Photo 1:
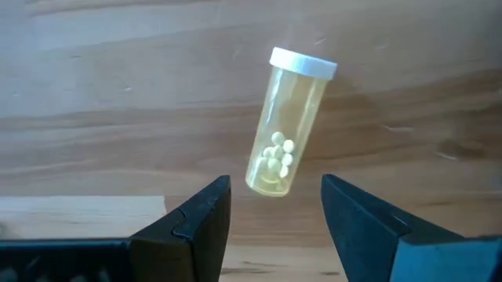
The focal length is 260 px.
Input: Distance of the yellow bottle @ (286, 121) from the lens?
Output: The camera is separated from the yellow bottle @ (286, 121) by 4.7 in.
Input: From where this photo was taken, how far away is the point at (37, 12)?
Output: The distance from the camera to the point at (37, 12) comes out to 5.4 in.
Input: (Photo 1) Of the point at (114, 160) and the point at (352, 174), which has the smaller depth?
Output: In the depth comparison of the point at (114, 160) and the point at (352, 174), the closer one is the point at (352, 174).
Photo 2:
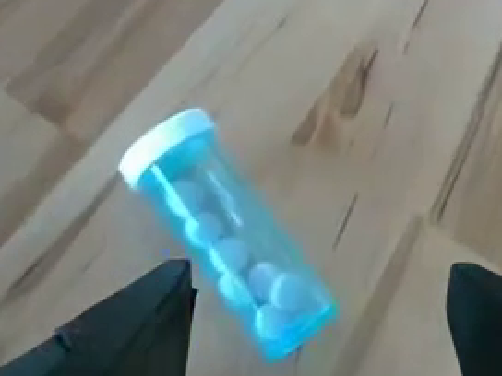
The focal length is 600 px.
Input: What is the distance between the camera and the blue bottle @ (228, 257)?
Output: Relative to the camera, the blue bottle @ (228, 257) sits at a depth of 6.0 in.
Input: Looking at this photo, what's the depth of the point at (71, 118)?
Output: Along the camera's viewing axis, the point at (71, 118) is 6.6 in out.
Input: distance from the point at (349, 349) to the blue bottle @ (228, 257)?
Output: Between the point at (349, 349) and the blue bottle @ (228, 257), the distance is 1.6 in.
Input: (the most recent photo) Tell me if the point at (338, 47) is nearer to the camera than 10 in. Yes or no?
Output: yes
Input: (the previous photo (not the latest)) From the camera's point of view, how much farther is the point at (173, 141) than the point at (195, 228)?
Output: The offset in depth of the point at (173, 141) relative to the point at (195, 228) is 3.2 in.
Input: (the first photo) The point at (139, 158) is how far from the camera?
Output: The distance from the camera to the point at (139, 158) comes out to 5.9 in.
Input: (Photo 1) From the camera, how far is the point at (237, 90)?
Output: The estimated depth of the point at (237, 90) from the camera is 5.1 in.
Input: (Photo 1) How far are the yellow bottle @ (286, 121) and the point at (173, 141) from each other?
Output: distance from the yellow bottle @ (286, 121) to the point at (173, 141) is roughly 2.6 in
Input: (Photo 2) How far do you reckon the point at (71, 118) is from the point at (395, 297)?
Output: Measured in 3D, the distance from the point at (71, 118) to the point at (395, 297) is 4.1 in.
